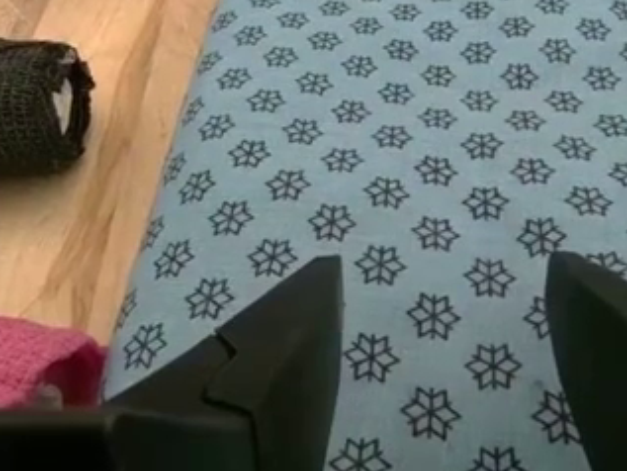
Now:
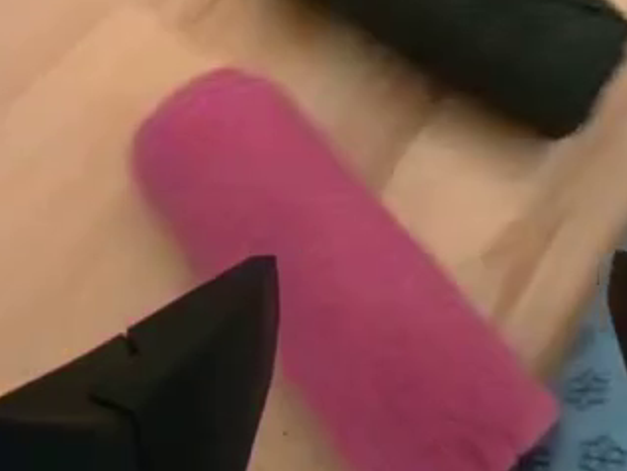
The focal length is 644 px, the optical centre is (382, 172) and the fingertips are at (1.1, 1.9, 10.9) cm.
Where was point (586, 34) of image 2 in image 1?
[2, 62]
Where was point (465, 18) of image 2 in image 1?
out of view
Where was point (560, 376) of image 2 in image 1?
[118, 344]
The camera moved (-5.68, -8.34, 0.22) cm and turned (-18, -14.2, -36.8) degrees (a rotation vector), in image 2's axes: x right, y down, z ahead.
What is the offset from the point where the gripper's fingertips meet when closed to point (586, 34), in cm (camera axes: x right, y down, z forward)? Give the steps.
Same point in image 1: (2, 62)
Lens distortion: small
With the camera's turn undone = (2, 62) rotated by (18, 14.2, 36.8) degrees = (353, -311)
Shift in y = -311 − 34 = -345 px
Pixels from centre = -311 − 172 = -483 px
Depth = (focal length × move down − pixels from centre × move ahead) ÷ shift = (644 × (-8.34) − (-483) × 0.22) ÷ (-345) = (-5370.96 − (-106.26)) ÷ (-345) = -5264.7 ÷ (-345) = 15.3 cm
Right of the camera = (x − centre x) × depth ÷ focal length = (586 − 382) × 15.3 ÷ 644 = 4.8 cm
Down from the camera = (y − centre y) × depth ÷ focal length = (34 − 172) × 15.3 ÷ 644 = -3.3 cm
From the fingertips = (right, down, depth) − fingertips = (4.8, -3.3, 15.3) − (1.1, 1.9, 10.9) = (3.7, -5.2, 4.4) cm
Between the fingers? no
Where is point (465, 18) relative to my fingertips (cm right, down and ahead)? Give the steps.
Same point in image 1: out of view, so can't triangulate
Estimated depth ≈ 15.2 cm
Right of the camera = (x − centre x) × depth ÷ focal length = (465 − 382) × 15.2 ÷ 644 = 2.0 cm
Down from the camera = (y − centre y) × depth ÷ focal length = (18 − 172) × 15.2 ÷ 644 = -3.6 cm
From the fingertips = (right, down, depth) − fingertips = (2.0, -3.6, 15.2) − (1.1, 1.9, 10.9) = (0.9, -5.5, 4.3) cm
Between the fingers? no
